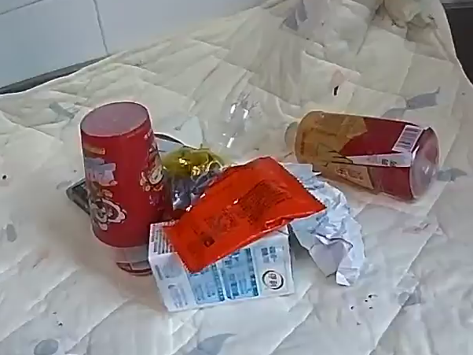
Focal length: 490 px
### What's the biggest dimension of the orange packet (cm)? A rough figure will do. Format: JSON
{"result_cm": 11}

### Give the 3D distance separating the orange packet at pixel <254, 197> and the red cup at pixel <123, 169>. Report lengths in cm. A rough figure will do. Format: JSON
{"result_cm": 10}

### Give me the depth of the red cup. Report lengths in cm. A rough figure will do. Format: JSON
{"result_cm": 35}

